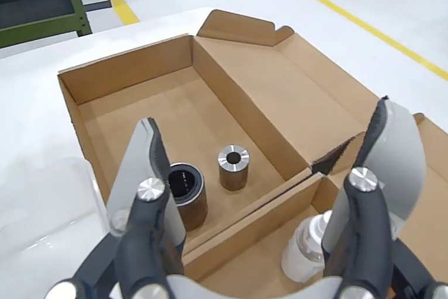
far object the silver bushing vs the small white bottle = the silver bushing
width of the silver bushing = 35 mm
the silver bushing measured length = 61 mm
the dark linear bearing camera range = 288 mm
